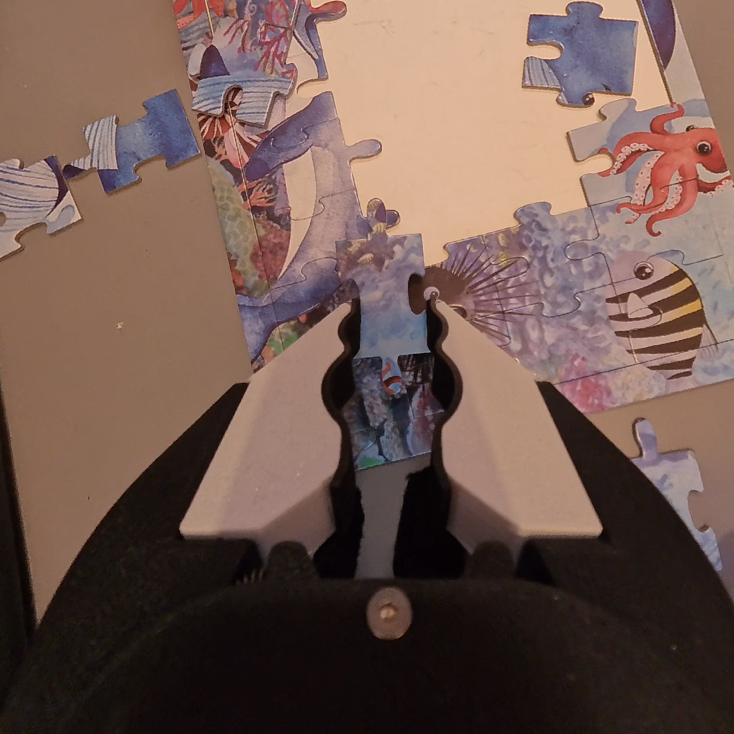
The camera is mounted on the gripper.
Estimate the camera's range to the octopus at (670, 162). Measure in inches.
6.0 in

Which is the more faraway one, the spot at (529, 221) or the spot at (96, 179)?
the spot at (96, 179)

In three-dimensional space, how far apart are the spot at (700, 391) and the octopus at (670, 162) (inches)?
3.8 in

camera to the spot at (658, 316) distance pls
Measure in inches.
6.0 in

